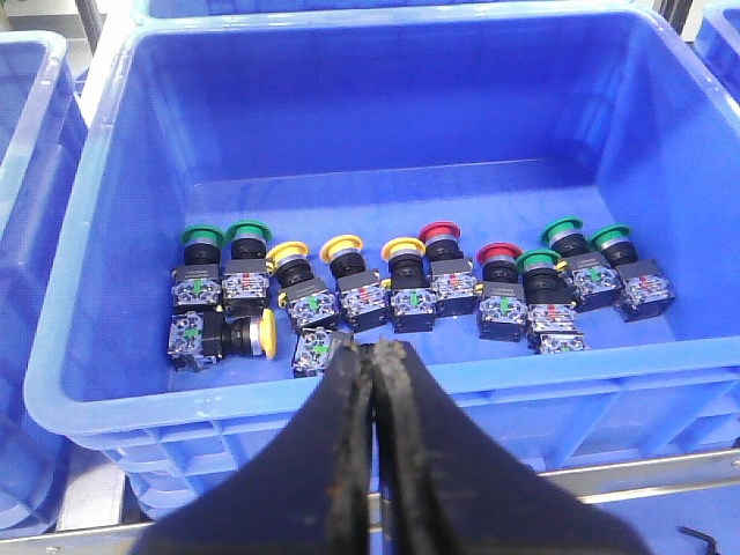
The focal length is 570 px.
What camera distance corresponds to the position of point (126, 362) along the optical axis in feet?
1.120

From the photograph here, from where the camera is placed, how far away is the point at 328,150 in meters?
0.541

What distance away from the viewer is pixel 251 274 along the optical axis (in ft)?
1.475

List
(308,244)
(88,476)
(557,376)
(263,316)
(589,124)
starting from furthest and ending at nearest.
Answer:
(589,124), (308,244), (263,316), (88,476), (557,376)

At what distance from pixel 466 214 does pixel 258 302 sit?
21.7cm

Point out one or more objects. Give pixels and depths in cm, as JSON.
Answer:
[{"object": "blue crate", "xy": [105, 219], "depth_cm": 33.3}]

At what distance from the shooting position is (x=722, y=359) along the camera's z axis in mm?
274

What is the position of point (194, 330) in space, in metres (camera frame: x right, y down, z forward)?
(-0.128, 0.056, 0.416)

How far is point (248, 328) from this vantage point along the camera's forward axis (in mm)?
422

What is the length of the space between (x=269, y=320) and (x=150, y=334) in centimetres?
8.3

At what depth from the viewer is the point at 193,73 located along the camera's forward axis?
1.507ft

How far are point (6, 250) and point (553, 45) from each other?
429 mm

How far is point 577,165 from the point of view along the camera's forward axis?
0.583 metres

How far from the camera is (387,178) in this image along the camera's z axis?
56.6cm

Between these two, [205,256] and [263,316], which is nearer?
[263,316]

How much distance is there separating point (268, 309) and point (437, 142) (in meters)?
0.239

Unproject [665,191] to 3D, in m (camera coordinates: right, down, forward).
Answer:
(0.235, -0.050, 0.458)

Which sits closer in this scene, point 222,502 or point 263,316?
point 222,502
